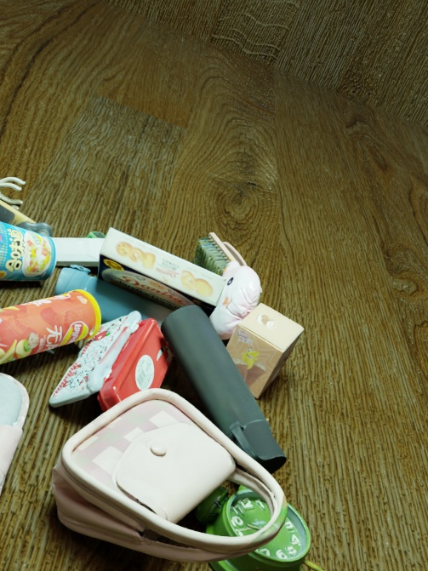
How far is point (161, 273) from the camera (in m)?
1.133
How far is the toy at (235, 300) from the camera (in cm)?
124.4
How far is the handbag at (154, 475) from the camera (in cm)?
83.3
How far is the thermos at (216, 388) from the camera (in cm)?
101.3
